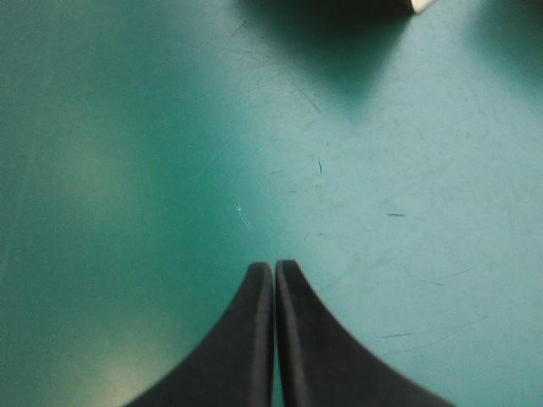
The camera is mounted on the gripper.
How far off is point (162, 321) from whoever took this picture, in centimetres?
It's about 23.0 centimetres away.
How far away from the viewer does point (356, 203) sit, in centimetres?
It's 24.5 centimetres away.
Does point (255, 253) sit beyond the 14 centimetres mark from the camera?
yes
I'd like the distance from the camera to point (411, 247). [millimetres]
233 millimetres.
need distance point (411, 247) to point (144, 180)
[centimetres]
Close to 16.3 centimetres.
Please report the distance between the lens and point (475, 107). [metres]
Point (475, 107) sits about 0.259 metres away.
